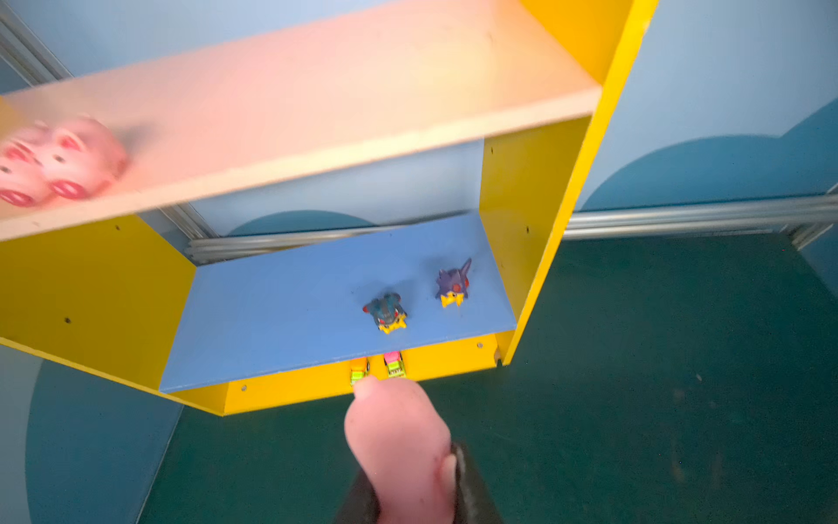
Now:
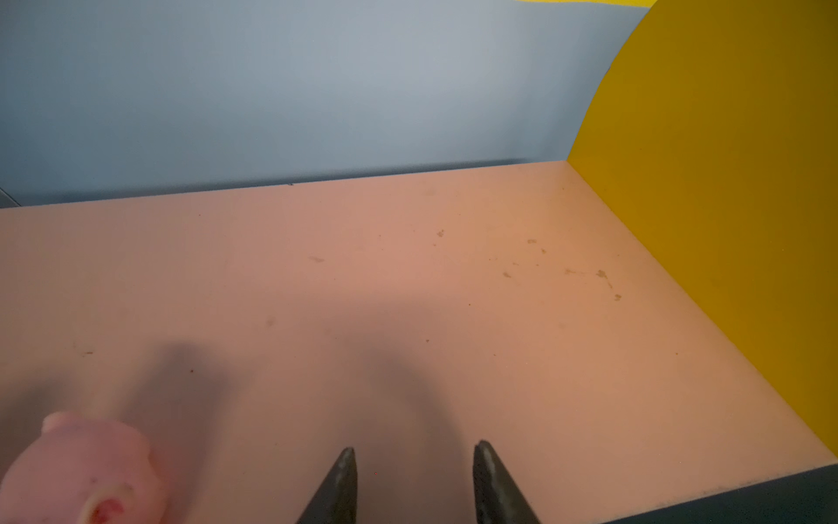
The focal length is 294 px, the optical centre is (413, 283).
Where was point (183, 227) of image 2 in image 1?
[215, 60]
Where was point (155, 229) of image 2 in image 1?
[199, 64]
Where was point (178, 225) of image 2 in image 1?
[212, 60]
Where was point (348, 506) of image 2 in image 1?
on the gripper
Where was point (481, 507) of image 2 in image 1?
on the gripper
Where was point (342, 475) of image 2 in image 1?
on the gripper
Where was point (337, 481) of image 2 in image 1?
on the gripper
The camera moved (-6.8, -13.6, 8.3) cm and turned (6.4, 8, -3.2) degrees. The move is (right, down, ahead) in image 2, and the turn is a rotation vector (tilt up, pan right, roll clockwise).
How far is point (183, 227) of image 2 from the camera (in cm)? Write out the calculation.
Match in image 1: (215, 60)
Lens distortion: small, but non-square pixels can throw off triangulation
Depth by eye ≈ 17.0 cm
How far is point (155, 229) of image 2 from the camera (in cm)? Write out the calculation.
Match in image 1: (199, 64)
Lens distortion: small, but non-square pixels can throw off triangulation
Depth by eye ≈ 16.9 cm
